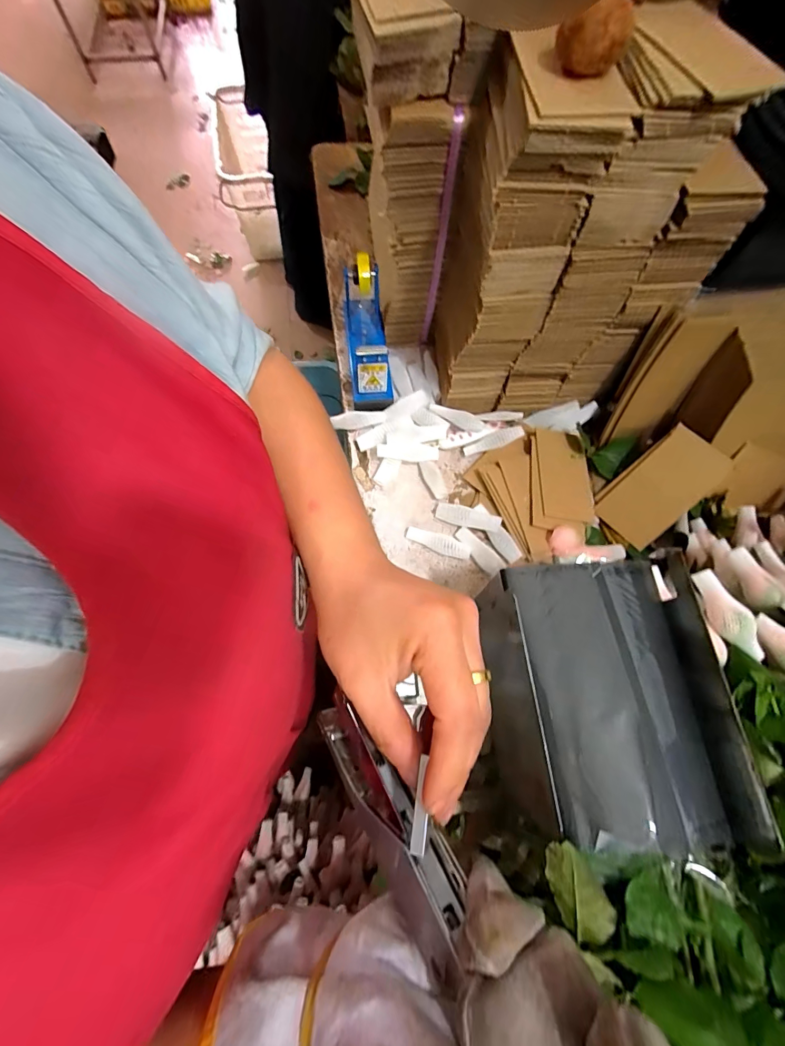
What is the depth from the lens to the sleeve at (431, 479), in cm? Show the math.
Edges: (426, 461), (440, 501)
Real size parallel to the image plane ≈ 6.1 cm
Size in the image = √((440 - 426)² + (501 - 461)²) = 42 px
Focal length ≈ 400 px
Distance from the camera = focal length × real size / size in the image = 400 × 6.1 / 42 = 58.1 cm
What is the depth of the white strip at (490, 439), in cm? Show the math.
Edges: (464, 455), (522, 426)
Real size parallel to the image plane ≈ 9.7 cm
Size in the image = √((522 - 464)² + (455 - 426)²) = 65 px
Distance from the camera = focal length × real size / size in the image = 400 × 9.7 / 65 = 59.7 cm
